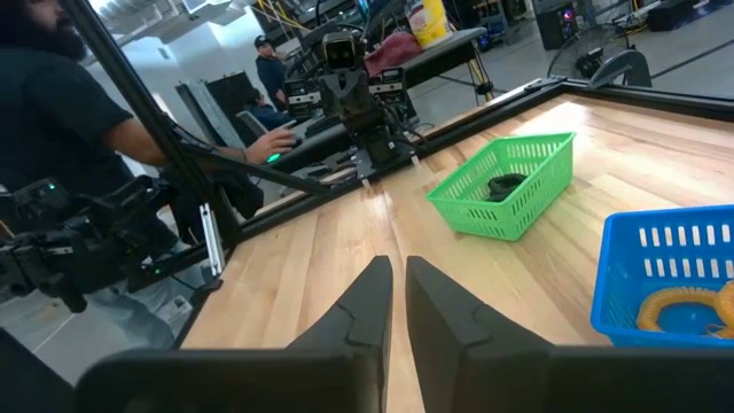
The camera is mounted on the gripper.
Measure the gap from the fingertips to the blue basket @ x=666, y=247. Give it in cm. 25.2 cm.
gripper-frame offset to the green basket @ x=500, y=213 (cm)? Right: 12.4 cm, then down: 7.8 cm, then forward: 24.6 cm.
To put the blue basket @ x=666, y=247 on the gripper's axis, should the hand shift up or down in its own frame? Down.
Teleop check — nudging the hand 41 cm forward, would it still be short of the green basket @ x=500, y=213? No.
